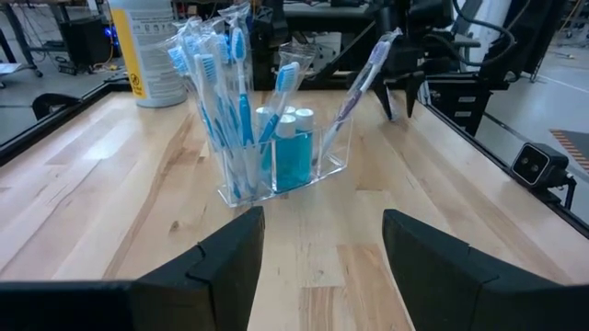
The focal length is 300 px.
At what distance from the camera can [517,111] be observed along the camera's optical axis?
2.565m

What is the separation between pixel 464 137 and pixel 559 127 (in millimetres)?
2542

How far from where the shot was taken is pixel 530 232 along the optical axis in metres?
0.336

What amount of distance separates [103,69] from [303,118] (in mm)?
3983

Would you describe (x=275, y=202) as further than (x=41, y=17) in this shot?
No

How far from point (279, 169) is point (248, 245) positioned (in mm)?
293

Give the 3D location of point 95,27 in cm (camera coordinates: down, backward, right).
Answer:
(-164.0, -341.9, -234.2)

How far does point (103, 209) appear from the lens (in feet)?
1.169

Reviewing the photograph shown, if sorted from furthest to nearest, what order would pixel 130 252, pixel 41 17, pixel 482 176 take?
pixel 41 17
pixel 482 176
pixel 130 252

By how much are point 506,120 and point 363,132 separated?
2.500 metres

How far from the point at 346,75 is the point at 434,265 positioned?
0.772m

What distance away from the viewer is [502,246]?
31.7cm

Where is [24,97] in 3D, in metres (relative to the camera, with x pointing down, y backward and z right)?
(-0.666, -2.752, -2.545)

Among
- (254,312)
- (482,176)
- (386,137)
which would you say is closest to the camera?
(254,312)

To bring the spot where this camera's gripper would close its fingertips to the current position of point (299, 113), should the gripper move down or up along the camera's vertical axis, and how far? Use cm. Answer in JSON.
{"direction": "up", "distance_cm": 8.4}

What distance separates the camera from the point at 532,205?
37.6cm

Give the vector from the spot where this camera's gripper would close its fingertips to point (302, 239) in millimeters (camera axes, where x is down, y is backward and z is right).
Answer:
(58, -214, -4)

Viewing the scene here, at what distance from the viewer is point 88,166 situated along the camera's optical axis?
438mm

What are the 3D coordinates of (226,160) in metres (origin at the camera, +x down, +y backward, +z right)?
(-0.009, -0.337, -0.079)

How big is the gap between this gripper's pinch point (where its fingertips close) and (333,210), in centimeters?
25.3

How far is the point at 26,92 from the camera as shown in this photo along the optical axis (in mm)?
2838

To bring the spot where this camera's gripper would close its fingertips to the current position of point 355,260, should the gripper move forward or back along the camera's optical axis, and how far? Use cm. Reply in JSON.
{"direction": "forward", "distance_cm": 18.8}

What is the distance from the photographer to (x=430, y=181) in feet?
1.374

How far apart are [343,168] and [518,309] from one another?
390mm

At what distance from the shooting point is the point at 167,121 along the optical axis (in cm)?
56.1

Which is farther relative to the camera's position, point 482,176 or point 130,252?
point 482,176

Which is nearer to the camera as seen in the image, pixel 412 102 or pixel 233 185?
pixel 233 185
